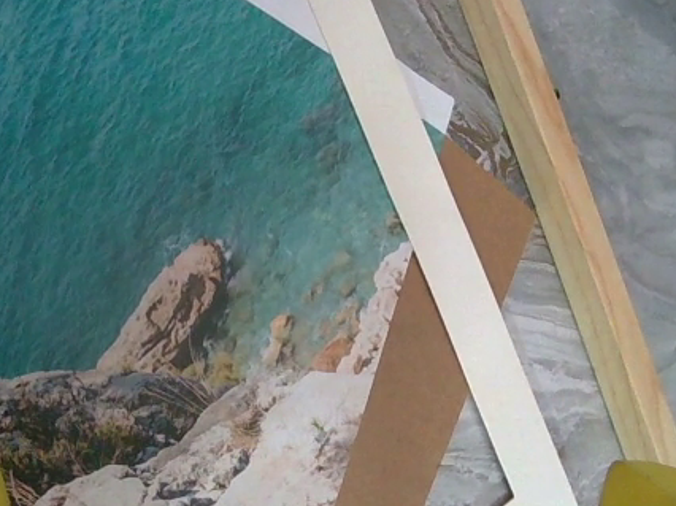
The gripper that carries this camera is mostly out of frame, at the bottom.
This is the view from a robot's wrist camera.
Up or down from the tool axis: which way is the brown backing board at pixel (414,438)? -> down
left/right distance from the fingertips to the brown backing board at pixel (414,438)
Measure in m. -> right 0.036
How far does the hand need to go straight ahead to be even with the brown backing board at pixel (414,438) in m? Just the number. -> 0.084
